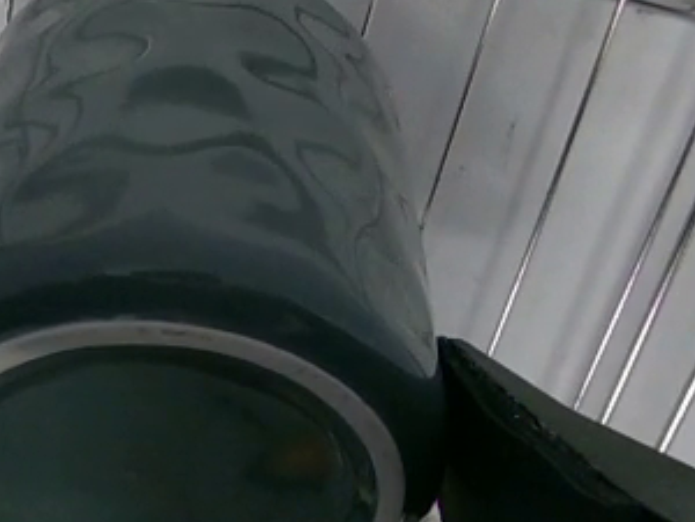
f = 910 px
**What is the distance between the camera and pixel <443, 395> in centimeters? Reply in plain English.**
I'd estimate 12.5 cm.

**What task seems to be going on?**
Handling a mug at a wire rack

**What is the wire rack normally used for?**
It is normally used for holding items, such as dishes, while letting air or water pass through.

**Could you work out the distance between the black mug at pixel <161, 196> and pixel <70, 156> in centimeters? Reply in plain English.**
Estimated: 1.5 cm.

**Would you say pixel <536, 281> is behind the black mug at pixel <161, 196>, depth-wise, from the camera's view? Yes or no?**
Yes

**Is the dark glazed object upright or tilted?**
Tilted

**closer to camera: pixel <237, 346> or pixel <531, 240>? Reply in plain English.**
I'd say pixel <237, 346>.

